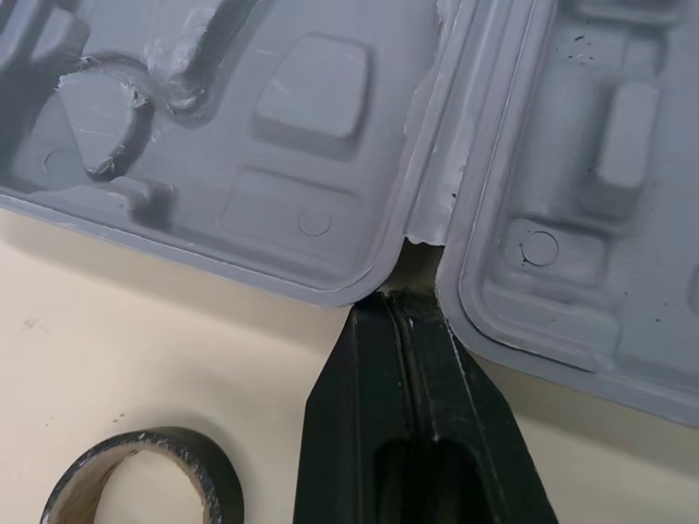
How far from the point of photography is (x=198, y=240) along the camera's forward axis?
0.101m

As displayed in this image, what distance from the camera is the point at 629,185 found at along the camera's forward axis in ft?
0.298

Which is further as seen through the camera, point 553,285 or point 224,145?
point 224,145

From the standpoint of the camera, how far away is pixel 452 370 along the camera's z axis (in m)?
0.066

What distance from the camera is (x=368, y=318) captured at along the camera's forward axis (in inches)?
3.12

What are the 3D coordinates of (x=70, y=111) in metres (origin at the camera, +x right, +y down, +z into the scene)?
(-0.074, -0.040, 0.111)

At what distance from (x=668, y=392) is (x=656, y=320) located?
0.59 inches

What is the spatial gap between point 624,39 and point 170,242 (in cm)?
11.6

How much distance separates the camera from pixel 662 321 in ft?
0.280

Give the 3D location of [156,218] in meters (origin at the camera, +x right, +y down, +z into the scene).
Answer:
(-0.048, -0.011, 0.103)

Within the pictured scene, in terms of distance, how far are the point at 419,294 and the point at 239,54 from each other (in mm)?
78

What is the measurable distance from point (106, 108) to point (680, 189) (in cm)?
13.8

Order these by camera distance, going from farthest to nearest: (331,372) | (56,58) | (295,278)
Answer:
(56,58)
(295,278)
(331,372)

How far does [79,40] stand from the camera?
0.117m

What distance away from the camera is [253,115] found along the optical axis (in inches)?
4.23

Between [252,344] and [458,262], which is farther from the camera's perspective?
[252,344]

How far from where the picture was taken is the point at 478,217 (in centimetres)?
8.1

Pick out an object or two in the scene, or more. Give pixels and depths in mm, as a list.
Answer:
- tape roll (164,440): 97 mm
